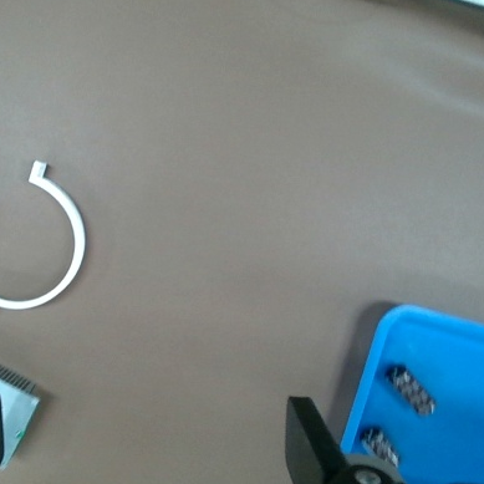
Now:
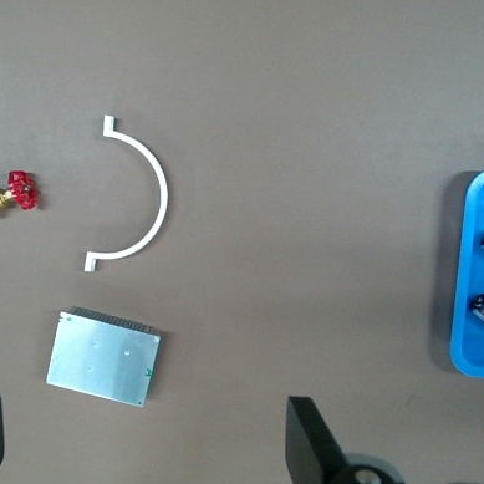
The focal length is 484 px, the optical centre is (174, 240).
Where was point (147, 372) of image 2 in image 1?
[17, 434]
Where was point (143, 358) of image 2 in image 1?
[17, 419]
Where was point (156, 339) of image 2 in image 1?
[34, 401]
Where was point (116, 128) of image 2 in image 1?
[46, 175]
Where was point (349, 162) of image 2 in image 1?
[272, 264]
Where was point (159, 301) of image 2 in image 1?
[50, 361]
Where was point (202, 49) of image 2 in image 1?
[151, 117]
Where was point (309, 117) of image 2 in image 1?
[242, 210]
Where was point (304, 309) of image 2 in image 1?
[196, 401]
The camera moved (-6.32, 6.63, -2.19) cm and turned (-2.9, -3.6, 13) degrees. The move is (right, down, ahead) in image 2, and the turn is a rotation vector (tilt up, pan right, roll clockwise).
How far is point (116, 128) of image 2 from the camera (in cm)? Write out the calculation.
Same point in image 1: (46, 175)
Lens distortion: small
Corrected for the turn = (46, 175) rotated by (2.9, 3.6, -13) degrees = (63, 178)
Shift in x = 63 - 116 = -53 px
Pixels from centre = 63 - 174 = -111 px
Depth = (focal length * move right - pixels from centre * move ahead) / shift = (484 * (-6.32) - (-111) * (-2.19)) / (-53) = (-3058.88 - 243.09) / (-53) = -3301.97 / (-53) = 62.3 cm
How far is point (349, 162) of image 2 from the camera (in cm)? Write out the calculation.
Same point in image 1: (272, 264)
Lens distortion: small
Corrected for the turn = (272, 264) rotated by (2.9, 3.6, -13) degrees = (304, 213)
Shift in y = 213 - 162 = 51 px
Pixels from centre = 213 - 240 = -27 px
Depth = (focal length * move down - pixels from centre * move ahead) / shift = (484 * 6.63 - (-27) * (-2.19)) / 51 = (3208.92 - 59.13) / 51 = 3149.79 / 51 = 61.8 cm
